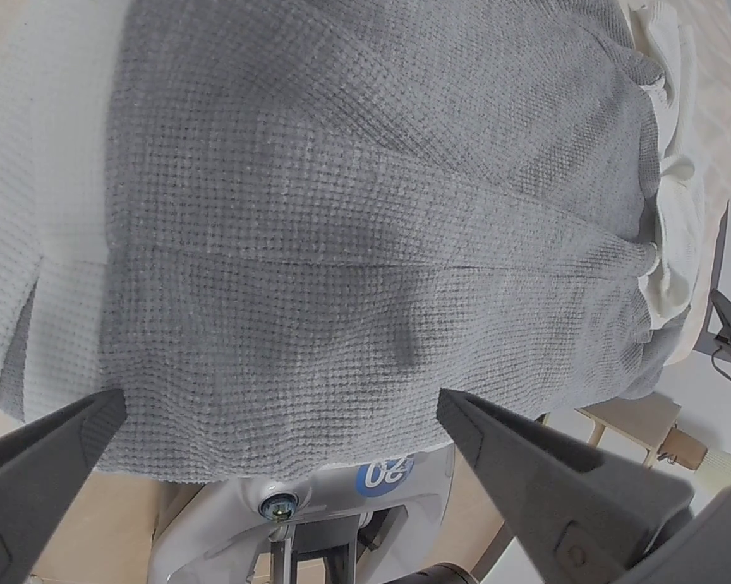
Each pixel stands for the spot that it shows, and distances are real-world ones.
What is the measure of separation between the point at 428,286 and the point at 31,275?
0.146 metres

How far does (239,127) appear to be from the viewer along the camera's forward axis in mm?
81

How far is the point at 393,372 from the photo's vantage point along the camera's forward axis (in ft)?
0.429

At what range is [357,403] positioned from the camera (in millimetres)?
123

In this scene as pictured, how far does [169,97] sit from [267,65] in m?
0.031

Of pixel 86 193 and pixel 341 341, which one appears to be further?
pixel 341 341

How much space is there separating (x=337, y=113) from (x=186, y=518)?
51.9 cm

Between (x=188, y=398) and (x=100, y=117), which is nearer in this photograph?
(x=100, y=117)

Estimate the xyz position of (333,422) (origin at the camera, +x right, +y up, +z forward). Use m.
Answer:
(-0.010, -0.047, 0.118)

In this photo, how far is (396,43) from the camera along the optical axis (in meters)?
0.100

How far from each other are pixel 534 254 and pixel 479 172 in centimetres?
6.5

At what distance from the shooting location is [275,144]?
0.282 ft

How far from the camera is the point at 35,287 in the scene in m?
0.071

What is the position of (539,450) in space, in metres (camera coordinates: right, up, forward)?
(0.037, -0.033, 0.064)

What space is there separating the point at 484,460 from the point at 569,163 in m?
0.167

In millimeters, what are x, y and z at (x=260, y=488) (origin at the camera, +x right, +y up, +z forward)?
(-113, -242, 359)

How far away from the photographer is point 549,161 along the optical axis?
15.9 centimetres

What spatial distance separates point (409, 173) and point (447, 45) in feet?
0.191

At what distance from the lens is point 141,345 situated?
0.087m

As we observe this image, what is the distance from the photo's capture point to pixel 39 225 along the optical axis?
6.7 cm

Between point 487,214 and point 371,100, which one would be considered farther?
point 487,214
